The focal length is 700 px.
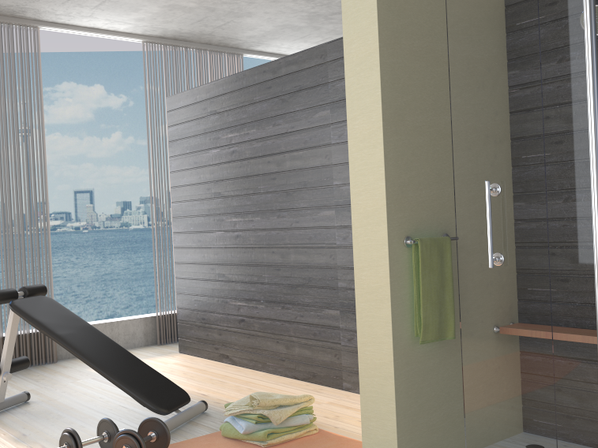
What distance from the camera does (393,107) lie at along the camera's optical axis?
2.84m

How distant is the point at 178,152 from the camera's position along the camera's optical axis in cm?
570

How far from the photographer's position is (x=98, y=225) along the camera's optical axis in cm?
3392

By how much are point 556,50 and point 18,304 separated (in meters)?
3.07

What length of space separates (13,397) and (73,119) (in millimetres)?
31536

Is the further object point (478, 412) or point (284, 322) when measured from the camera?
point (284, 322)

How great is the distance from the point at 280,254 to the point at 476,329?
2341mm

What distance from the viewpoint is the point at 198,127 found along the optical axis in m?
5.45

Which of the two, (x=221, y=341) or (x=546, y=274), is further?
(x=221, y=341)

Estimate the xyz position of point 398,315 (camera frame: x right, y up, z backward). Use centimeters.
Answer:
(40, -37, -283)

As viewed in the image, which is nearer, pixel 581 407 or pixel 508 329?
pixel 581 407

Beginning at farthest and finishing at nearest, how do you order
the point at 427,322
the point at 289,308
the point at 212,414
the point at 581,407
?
the point at 289,308 → the point at 212,414 → the point at 427,322 → the point at 581,407

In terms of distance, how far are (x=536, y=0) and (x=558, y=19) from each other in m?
0.11

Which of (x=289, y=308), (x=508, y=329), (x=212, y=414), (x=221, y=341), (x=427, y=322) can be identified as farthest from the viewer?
(x=221, y=341)

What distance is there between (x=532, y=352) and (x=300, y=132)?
2514 millimetres

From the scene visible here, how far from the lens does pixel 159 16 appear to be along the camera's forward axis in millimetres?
5636

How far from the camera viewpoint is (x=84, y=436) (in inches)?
140

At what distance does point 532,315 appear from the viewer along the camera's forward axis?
2.35 metres

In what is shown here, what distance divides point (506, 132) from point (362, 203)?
696 mm

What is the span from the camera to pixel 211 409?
399cm

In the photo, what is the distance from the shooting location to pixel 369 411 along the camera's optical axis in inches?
115

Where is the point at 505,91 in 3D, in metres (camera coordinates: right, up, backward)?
(0.70, 0.45, -2.40)

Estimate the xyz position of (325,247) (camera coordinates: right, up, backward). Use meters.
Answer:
(0.16, -0.15, -4.40)
